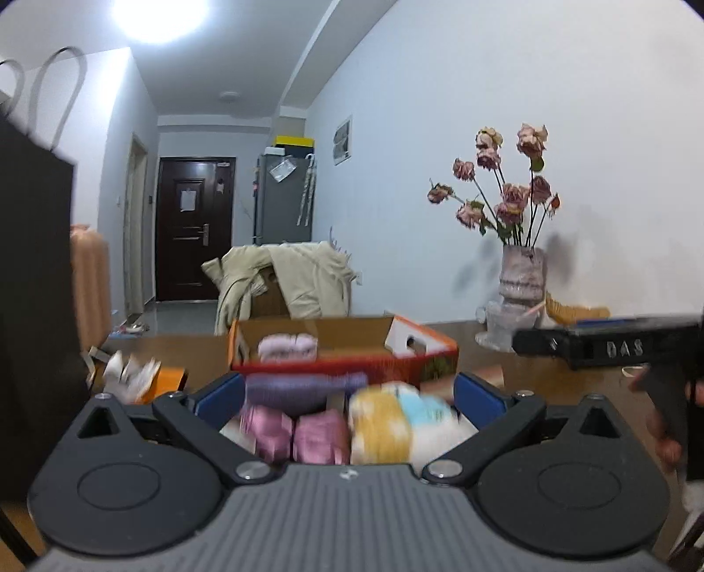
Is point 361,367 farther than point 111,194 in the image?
No

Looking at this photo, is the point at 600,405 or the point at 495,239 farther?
the point at 495,239

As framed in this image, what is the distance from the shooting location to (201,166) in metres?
4.23

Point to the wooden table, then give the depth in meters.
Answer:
(528, 378), 0.533 meters

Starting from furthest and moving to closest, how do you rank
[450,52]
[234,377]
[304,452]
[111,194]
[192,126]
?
[192,126], [111,194], [450,52], [304,452], [234,377]

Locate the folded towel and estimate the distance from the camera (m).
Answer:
(288, 346), 0.558 m

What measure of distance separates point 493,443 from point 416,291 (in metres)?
1.50

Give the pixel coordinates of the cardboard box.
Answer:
[343, 349]

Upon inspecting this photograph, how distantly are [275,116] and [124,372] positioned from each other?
423.4 cm

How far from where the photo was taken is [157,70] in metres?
2.39

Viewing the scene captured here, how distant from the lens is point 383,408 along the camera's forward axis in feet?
1.01

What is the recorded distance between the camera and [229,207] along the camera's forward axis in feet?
14.82

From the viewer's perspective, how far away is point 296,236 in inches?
127.94

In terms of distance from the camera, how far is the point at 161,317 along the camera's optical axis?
11.809 ft

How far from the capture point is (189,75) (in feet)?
8.76

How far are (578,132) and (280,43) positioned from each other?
273.7 centimetres

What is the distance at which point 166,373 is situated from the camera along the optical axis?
1.385 feet

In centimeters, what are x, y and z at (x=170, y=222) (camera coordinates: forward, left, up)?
(422.1, 265.4, 104.5)

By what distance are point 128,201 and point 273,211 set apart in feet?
6.14

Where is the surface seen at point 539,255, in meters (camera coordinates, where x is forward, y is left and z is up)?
(0.801, -0.522, 0.105)
